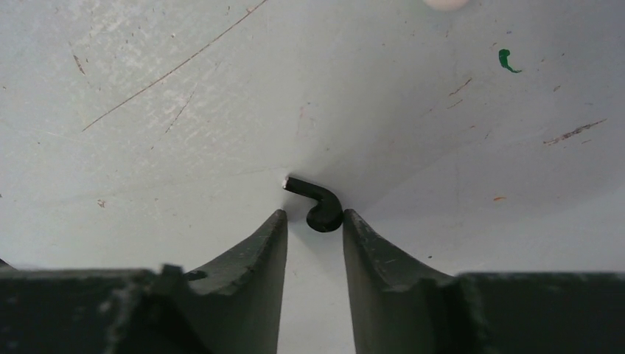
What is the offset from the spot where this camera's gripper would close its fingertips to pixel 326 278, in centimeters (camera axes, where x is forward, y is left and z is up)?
(2.1, -0.7, -3.6)

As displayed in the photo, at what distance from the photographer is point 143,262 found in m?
0.164

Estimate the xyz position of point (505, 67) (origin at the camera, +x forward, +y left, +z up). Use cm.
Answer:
(11.9, -7.2, 4.2)

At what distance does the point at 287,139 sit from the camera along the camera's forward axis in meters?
0.132

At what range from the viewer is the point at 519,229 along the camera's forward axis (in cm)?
15.7

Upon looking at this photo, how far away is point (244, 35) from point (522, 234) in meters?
0.159

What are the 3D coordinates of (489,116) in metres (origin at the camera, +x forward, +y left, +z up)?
(0.129, -0.071, 0.025)

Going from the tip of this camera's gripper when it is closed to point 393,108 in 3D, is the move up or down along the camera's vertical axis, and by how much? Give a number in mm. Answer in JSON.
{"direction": "up", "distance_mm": 45}

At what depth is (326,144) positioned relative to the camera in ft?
0.438

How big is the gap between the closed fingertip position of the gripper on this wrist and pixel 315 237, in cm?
1.4

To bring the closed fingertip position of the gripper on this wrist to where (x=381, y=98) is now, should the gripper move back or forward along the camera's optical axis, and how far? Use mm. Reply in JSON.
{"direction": "back", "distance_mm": 25}

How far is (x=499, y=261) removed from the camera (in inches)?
6.56

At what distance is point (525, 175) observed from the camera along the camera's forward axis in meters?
0.142

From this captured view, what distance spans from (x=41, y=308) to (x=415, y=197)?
0.136 m

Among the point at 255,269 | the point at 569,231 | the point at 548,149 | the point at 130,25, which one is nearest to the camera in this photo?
the point at 255,269

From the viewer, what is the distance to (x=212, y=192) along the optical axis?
0.144 m

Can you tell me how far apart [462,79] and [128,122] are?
0.438 ft

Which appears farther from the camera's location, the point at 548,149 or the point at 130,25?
the point at 548,149

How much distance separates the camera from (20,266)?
0.165m

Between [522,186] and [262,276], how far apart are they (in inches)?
5.03

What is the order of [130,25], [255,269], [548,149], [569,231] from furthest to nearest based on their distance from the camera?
[569,231]
[548,149]
[130,25]
[255,269]

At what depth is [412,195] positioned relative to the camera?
146mm

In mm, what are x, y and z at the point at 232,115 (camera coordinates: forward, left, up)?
(127, 33, 25)

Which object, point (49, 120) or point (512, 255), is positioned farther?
point (512, 255)

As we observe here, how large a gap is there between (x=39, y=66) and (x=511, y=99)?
18.1cm

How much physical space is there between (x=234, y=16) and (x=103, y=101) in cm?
6.2

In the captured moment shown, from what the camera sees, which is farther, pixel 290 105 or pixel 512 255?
pixel 512 255
